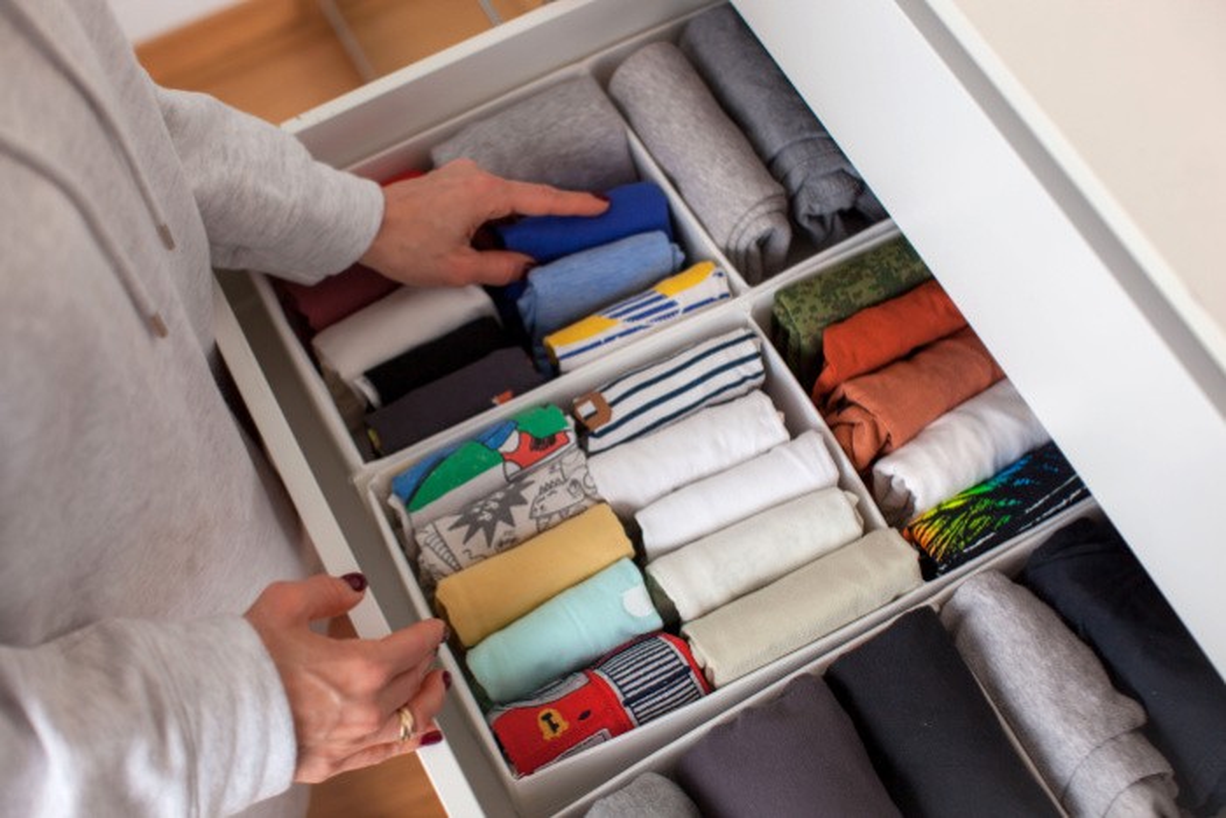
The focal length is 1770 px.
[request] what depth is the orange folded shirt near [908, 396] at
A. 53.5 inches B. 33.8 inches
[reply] A
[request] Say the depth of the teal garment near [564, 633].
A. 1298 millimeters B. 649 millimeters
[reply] A
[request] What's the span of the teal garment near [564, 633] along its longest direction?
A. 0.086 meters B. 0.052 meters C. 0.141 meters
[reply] C
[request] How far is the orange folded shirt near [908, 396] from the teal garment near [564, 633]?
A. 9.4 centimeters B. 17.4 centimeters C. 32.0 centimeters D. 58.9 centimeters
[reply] C
